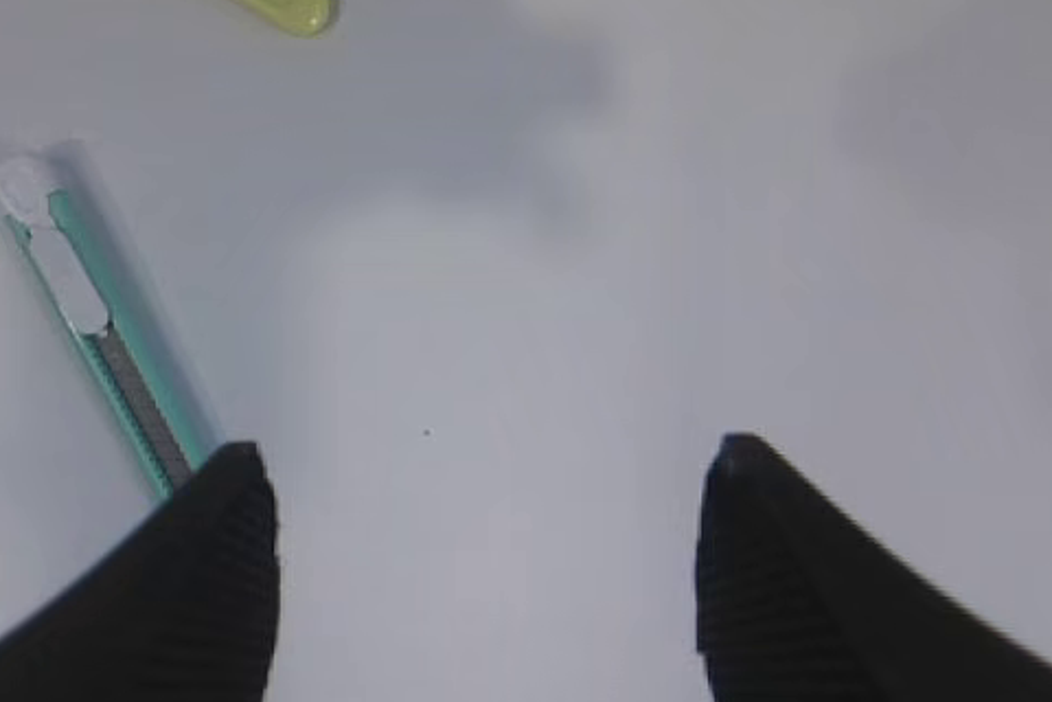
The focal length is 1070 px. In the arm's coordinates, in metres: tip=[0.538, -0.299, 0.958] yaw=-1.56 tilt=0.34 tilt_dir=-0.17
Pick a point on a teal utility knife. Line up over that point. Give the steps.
Teal utility knife: pixel (66, 257)
Where the gripper would land: (429, 281)
Offset right in the image ≈ -0.091 m
Offset up in the image ≈ 0.008 m
Image right, in the arm's axes = (cos(yaw), sin(yaw)) = (cos(-1.56), sin(-1.56)) = (0.011, -1.000)
Image up, in the arm's axes = (-sin(yaw), cos(yaw)) = (1.000, 0.011)
Move = offset right * image right + offset up * image up = -0.091 * (0.011, -1.000) + 0.008 * (1.000, 0.011) = (0.007, 0.091) m
Goal = tip + move = (0.538, -0.299) + (0.007, 0.091) = (0.545, -0.208) m
Distance to move = sqrt(0.007^2 + 0.091^2) = 0.091 m
Lined up already (within 0.02 m)? 0.091 >= 0.02, so no
